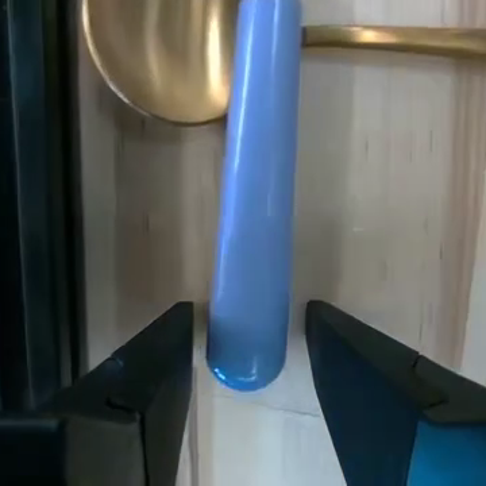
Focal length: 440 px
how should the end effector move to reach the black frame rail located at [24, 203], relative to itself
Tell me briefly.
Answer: 0.050 meters to the left, 0.032 meters up and 0.007 meters back in the gripper frame.
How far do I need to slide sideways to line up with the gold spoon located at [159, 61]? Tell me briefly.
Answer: 0.021 meters to the left or so.
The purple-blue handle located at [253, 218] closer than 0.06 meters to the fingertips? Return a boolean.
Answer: true
